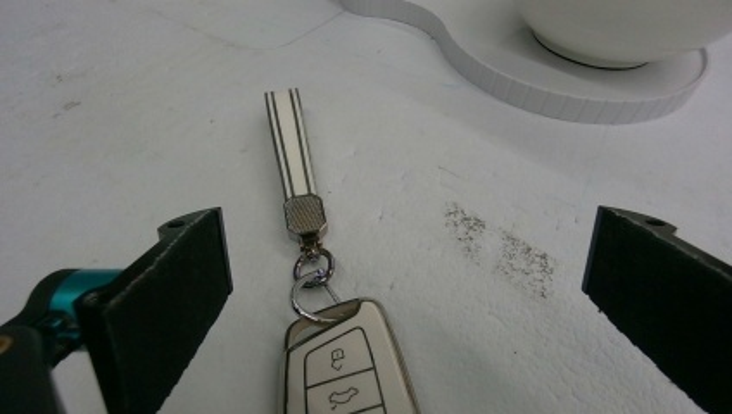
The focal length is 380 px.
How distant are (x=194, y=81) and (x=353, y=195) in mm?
132

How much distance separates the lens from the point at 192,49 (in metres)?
0.249

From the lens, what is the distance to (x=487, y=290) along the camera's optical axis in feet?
0.468

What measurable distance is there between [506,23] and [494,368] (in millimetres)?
224

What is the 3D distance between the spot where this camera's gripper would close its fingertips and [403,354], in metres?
0.046

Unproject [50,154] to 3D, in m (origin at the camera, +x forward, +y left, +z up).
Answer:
(0.185, 0.157, 0.026)

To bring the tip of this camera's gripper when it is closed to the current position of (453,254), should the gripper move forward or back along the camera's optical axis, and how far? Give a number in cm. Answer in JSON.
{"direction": "forward", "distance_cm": 4.0}

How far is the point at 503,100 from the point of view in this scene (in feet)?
0.716

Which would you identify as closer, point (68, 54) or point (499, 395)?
point (499, 395)

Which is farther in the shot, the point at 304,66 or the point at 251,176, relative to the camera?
the point at 304,66

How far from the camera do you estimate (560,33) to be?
8.11 inches

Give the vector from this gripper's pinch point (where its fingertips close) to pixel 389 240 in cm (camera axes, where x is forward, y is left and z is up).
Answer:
(4.4, -0.1, -0.8)

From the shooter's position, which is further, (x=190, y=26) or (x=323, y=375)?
(x=190, y=26)

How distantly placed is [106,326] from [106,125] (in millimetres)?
187

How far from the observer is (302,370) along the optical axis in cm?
11.0

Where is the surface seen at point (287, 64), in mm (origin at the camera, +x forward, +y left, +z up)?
(239, 50, 91)

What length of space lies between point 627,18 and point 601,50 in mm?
24

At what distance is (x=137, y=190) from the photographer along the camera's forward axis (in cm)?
17.1

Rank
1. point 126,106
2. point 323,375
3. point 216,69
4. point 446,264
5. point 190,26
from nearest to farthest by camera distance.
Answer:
point 323,375 → point 446,264 → point 126,106 → point 216,69 → point 190,26

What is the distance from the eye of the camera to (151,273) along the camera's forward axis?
6.5cm

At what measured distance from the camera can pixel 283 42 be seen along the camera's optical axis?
0.256m

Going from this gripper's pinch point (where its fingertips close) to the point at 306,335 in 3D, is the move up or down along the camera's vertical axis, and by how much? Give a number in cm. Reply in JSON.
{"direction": "down", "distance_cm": 3.4}

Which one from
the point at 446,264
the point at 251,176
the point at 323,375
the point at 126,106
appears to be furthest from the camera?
the point at 126,106

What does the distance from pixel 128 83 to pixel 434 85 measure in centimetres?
18.4

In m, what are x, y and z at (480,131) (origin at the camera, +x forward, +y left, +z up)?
(0.200, -0.062, 0.040)

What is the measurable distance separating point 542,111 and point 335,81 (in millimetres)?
121

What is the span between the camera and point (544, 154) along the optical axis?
0.190 metres
